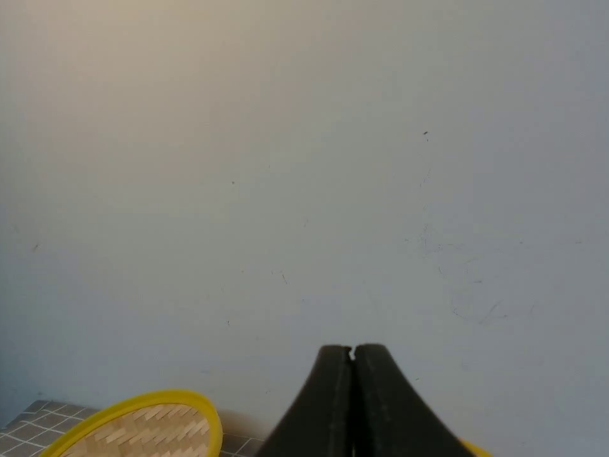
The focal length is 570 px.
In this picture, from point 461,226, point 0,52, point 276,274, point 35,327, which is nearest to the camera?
point 461,226

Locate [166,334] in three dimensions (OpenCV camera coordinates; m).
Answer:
(-0.192, 0.148, 0.812)

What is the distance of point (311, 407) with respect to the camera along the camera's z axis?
0.290ft

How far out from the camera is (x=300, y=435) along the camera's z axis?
81 millimetres

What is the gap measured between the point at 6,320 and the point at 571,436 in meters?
0.85

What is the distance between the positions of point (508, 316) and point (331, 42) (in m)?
0.34

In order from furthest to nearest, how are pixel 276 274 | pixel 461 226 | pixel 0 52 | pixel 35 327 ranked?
1. pixel 35 327
2. pixel 0 52
3. pixel 276 274
4. pixel 461 226

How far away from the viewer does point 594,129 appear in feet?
1.67

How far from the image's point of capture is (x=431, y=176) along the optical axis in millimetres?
584

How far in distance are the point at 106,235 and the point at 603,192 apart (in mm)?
623

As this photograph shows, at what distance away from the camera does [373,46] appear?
579 mm

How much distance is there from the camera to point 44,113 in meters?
0.81

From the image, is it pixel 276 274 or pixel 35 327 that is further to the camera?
pixel 35 327

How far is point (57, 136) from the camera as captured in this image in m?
0.81

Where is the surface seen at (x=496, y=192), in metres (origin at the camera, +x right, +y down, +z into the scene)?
(0.189, -0.035, 0.558)

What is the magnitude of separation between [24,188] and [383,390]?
880mm

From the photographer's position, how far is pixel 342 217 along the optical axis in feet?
2.10

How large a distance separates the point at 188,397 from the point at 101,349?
203 mm

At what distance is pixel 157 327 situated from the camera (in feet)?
2.68

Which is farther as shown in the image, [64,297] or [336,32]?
[64,297]

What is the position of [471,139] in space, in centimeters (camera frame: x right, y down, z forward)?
(16.3, -8.7, 55.7)

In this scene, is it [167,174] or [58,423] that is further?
[58,423]

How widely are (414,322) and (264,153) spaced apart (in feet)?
0.84
